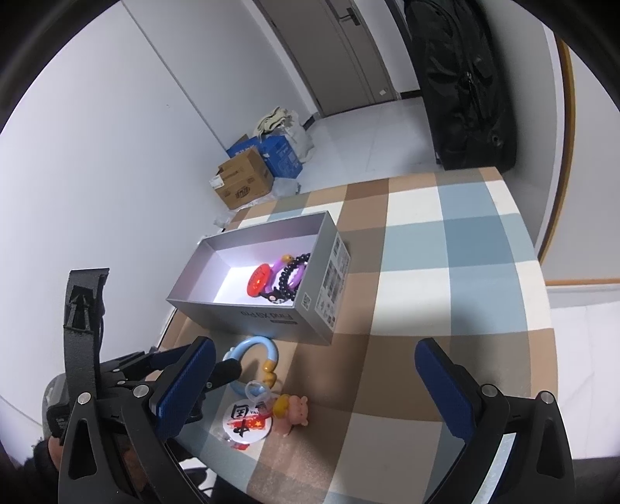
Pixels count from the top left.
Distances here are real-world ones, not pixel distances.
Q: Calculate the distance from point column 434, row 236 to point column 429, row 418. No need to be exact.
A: 162mm
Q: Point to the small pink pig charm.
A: column 292, row 415
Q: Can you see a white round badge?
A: yes
